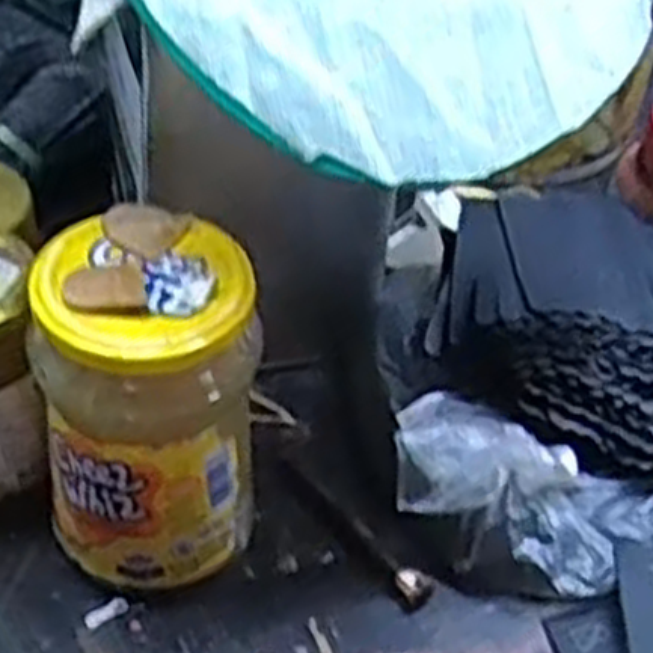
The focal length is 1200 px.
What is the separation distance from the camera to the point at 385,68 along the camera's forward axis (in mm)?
356

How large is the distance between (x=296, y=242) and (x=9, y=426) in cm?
13.8

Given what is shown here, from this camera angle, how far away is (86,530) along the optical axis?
0.435 metres

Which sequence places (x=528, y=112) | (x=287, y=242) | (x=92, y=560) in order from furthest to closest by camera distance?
(x=287, y=242) > (x=92, y=560) > (x=528, y=112)

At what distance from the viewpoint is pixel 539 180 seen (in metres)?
0.666

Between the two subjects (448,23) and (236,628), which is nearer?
(448,23)

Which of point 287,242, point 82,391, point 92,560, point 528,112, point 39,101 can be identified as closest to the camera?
point 528,112

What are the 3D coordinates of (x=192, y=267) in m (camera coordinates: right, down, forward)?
(-0.044, -0.019, 0.399)

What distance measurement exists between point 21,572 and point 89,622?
3.6cm

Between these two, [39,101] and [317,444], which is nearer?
[317,444]

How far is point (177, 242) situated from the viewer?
40.9 centimetres

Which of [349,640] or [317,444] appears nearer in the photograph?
[349,640]

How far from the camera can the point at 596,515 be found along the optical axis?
0.472m

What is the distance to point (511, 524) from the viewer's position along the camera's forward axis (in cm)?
45.8

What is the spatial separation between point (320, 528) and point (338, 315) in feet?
0.323

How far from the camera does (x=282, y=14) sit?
0.359m

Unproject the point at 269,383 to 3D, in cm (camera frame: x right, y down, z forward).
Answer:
(-2.6, 2.6, 54.7)

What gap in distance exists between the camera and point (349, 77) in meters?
0.355

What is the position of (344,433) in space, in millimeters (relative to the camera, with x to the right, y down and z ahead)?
(8, 46, 511)

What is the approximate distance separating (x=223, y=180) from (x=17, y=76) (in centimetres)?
18.3

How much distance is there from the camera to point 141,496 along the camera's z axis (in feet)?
1.364

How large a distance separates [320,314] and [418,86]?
0.182 meters

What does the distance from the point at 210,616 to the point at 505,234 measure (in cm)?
20.3
